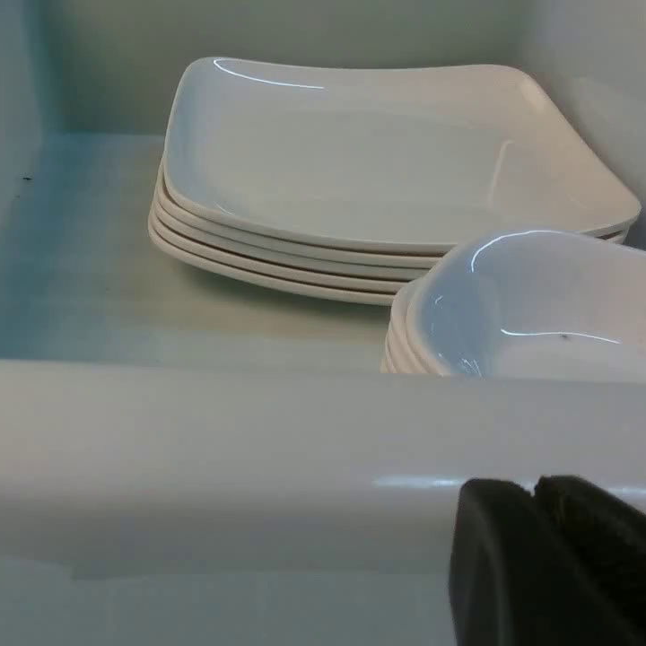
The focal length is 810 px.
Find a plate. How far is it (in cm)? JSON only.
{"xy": [363, 160], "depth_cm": 46.9}
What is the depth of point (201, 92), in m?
0.502
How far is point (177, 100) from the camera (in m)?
0.482
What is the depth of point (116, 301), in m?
0.418
